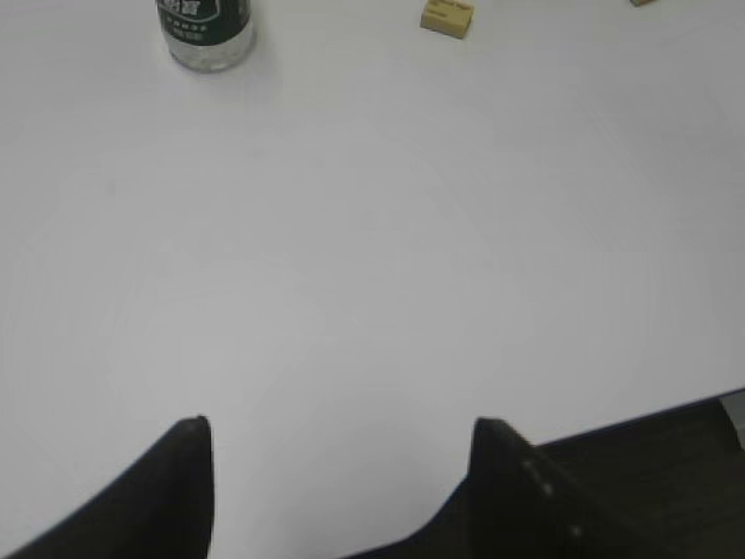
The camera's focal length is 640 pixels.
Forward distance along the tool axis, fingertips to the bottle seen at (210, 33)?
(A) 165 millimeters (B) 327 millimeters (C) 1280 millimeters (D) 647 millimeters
B
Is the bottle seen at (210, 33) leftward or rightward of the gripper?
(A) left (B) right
A
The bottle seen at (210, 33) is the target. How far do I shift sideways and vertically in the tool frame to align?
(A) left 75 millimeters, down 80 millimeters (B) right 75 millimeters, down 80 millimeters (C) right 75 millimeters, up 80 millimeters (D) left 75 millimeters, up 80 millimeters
D
